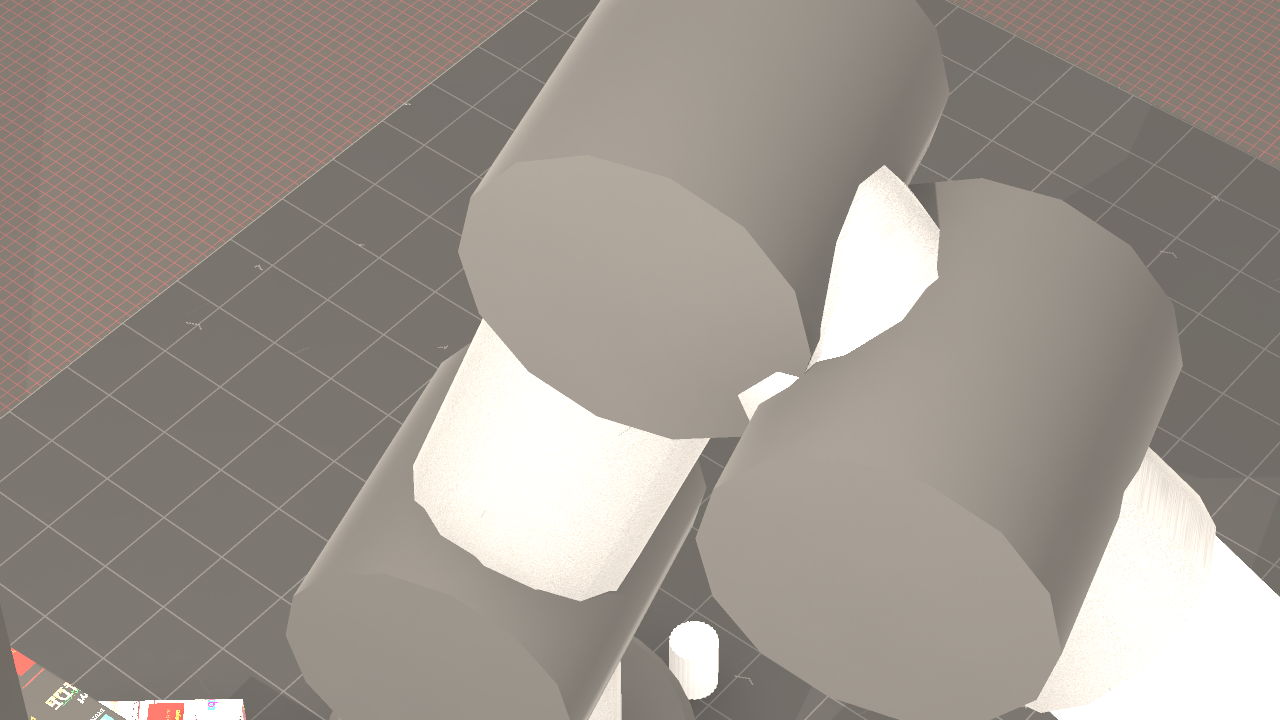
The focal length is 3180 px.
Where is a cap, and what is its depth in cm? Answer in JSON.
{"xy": [695, 658], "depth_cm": 116.6}
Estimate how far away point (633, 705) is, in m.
1.138
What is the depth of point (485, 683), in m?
1.004
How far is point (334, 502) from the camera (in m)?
1.249
